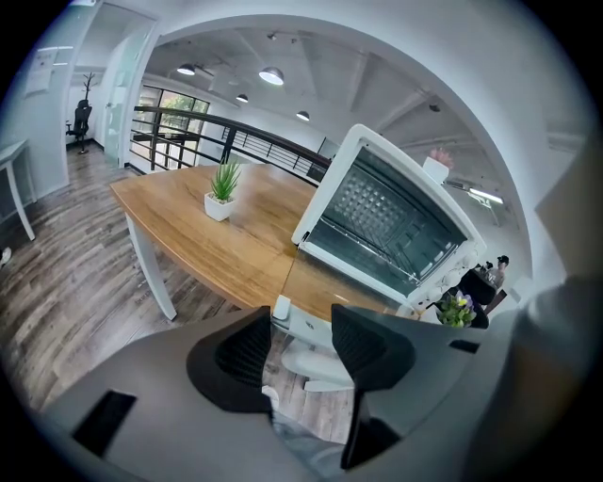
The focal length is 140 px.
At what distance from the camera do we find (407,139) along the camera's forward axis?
3208 mm

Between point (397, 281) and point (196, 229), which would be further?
point (397, 281)

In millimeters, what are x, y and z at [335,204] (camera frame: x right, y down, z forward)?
(125, -118, 488)

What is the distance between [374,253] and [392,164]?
0.592 ft

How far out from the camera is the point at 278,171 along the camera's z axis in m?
0.911

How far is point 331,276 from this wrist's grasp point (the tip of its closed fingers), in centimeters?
20.7

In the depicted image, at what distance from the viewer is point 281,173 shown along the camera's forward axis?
2.945ft

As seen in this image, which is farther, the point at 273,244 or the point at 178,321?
the point at 178,321

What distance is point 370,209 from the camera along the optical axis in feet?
1.528

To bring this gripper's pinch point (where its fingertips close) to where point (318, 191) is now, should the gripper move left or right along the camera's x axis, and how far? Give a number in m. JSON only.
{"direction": "right", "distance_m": 0.025}

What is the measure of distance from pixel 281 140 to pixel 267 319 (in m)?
1.252

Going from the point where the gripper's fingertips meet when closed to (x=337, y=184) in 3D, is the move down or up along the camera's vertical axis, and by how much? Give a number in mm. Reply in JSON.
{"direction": "up", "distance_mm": 148}

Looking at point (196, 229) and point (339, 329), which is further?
point (196, 229)

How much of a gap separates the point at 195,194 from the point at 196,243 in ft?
0.598

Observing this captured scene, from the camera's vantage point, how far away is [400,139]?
3439 millimetres

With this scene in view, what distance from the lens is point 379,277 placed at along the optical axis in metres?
0.317

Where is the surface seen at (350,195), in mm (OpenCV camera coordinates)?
(171, -146, 457)

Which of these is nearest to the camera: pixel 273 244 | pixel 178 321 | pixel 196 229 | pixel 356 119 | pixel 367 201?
pixel 196 229

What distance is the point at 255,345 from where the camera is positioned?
0.225ft

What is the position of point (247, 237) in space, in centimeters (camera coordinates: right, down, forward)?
(-10.9, -0.1, 28.1)

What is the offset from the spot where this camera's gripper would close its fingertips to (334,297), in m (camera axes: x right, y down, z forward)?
(0.058, 0.063, 0.148)

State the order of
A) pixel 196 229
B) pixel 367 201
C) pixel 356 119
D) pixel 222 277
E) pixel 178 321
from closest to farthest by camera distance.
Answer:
pixel 222 277
pixel 196 229
pixel 367 201
pixel 178 321
pixel 356 119

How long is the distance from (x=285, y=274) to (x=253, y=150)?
20.658 feet

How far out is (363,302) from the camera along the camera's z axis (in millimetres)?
250

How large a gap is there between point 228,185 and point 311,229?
191 millimetres

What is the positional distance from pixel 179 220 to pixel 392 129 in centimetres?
533.9

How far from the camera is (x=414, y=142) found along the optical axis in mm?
3110
